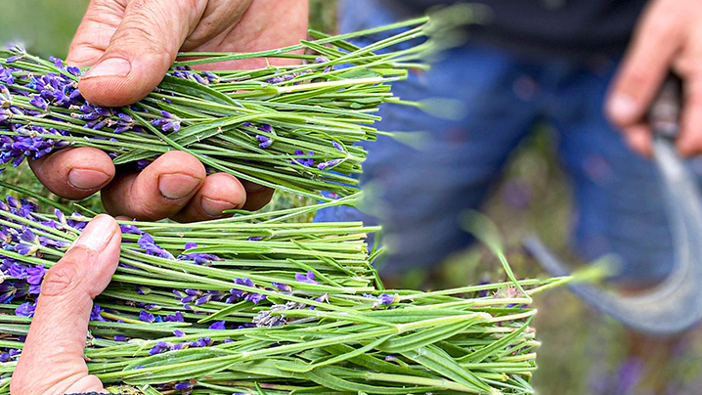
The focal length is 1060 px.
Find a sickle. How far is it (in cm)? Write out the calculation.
Pixel: (685, 241)
Opposite edges: (643, 330), (678, 77)
Size in the image = √((678 − 643)² + (330 − 77)²) = 255 px
Real size ≈ 23.0 cm
Depth = focal length × real size ÷ size in the image = 1060 × 23.0 ÷ 255 = 95.6 cm
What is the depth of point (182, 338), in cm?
58.0
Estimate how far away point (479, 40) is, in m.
1.283
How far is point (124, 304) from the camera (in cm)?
59.9
